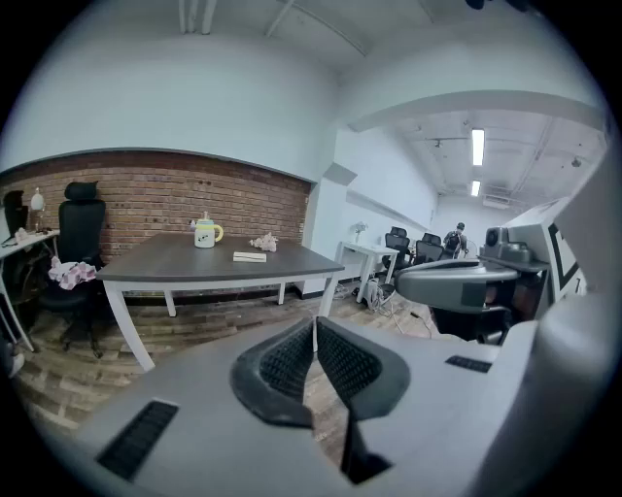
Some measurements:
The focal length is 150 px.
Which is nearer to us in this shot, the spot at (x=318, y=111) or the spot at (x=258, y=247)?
The spot at (x=258, y=247)
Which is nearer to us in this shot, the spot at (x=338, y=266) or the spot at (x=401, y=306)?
The spot at (x=338, y=266)
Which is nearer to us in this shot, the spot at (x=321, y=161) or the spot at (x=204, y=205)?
The spot at (x=204, y=205)
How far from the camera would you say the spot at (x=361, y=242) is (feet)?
7.5 ft
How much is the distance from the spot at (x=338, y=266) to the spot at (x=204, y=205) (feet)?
4.0 ft
